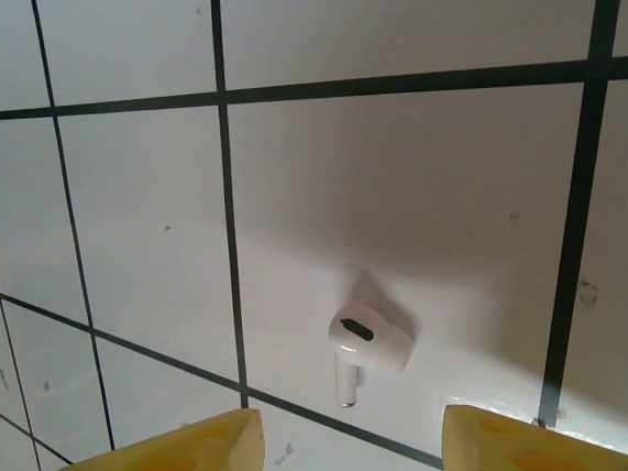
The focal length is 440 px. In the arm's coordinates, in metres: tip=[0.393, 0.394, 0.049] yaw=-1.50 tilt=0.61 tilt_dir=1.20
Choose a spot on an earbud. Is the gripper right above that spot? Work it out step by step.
Earbud: pixel (366, 341)
Going straight down, the gripper lands at: (413, 372)
Gap right in the picture ≈ -0.008 m
Gap up in the picture ≈ 0.012 m
Picture right, in the arm's axes = (cos(yaw), sin(yaw)) = (cos(-1.50), sin(-1.50)) = (0.071, -0.997)
Picture up, in the arm's axes = (-sin(yaw), cos(yaw)) = (0.997, 0.071)
Move = gap right × picture right + gap up × picture up = -0.008 × (0.071, -0.997) + 0.012 × (0.997, 0.071) = (0.011, 0.009) m
Goal = tip + move = (0.393, 0.394) + (0.011, 0.009) = (0.404, 0.403) m
Distance to move = √(0.011² + 0.009²) = 0.014 m
Lined up (within 0.02 m)? 0.014 < 0.02, so yes
